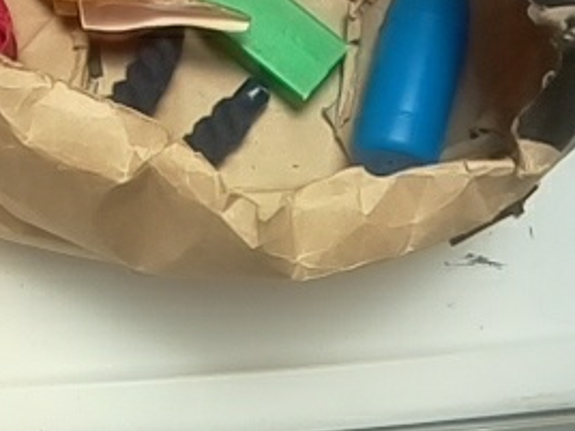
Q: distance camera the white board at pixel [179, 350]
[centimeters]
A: 27 cm.
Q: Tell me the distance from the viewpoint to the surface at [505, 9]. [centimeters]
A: 29 cm.
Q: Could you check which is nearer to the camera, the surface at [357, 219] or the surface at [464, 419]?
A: The surface at [357, 219].
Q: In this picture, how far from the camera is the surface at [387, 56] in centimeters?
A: 29 cm.
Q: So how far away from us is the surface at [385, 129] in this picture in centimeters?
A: 28 cm.
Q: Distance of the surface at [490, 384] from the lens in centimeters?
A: 30 cm.
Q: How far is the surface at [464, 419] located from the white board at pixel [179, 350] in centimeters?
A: 12 cm.
